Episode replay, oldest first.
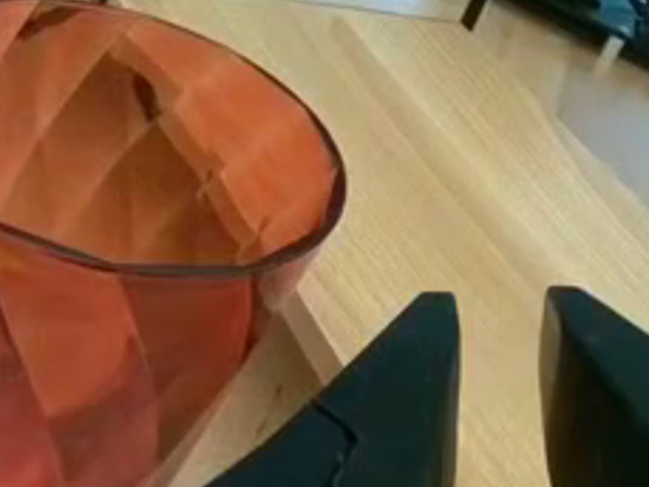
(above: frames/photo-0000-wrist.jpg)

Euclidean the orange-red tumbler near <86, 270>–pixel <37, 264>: 0.3 inches.
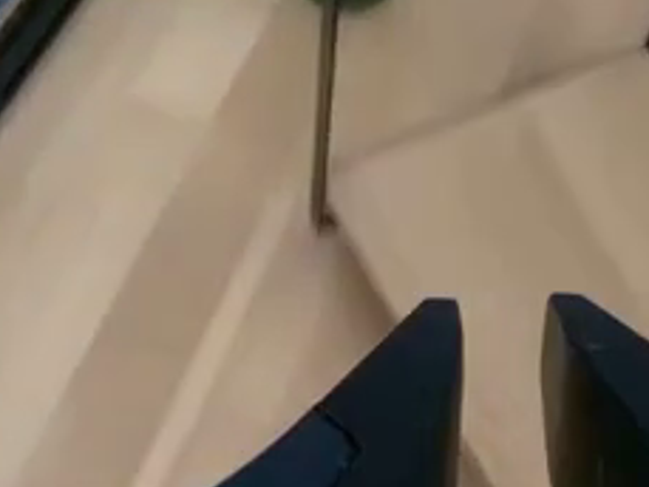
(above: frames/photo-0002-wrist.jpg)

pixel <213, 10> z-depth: 21.0 inches.
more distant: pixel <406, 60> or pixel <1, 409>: Pixel <406, 60>.
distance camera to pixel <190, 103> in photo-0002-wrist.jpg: 19.8 inches.
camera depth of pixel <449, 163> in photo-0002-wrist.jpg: 17.7 inches.
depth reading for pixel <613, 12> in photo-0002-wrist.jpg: 21.6 inches.
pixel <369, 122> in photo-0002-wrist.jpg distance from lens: 19.8 inches.
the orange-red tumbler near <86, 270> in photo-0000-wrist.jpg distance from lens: 5.3 inches.
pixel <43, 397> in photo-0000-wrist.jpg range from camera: 6.1 inches.
